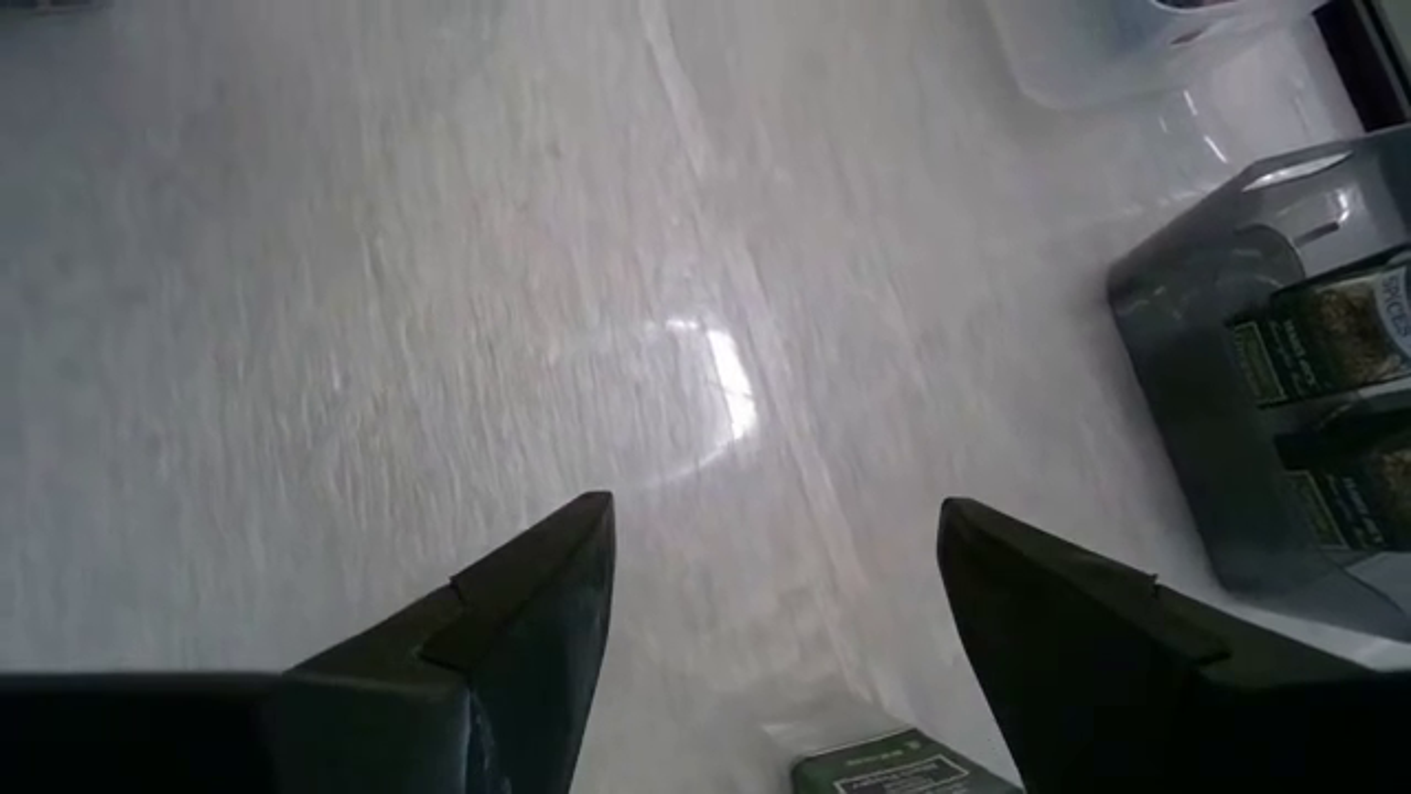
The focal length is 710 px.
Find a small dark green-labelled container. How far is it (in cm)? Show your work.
Pixel: (1319, 345)
Edge pixels: (1315, 279), (1347, 390)
Span in the image = √((1347 − 1315)² + (390 − 279)²) = 116 px
Actual span ≈ 4.4 cm
Depth = focal length × actual span / span in the image = 710 × 4.4 / 116 = 26.9 cm
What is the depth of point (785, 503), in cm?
30.3
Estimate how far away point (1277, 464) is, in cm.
29.6
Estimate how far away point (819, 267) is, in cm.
32.8
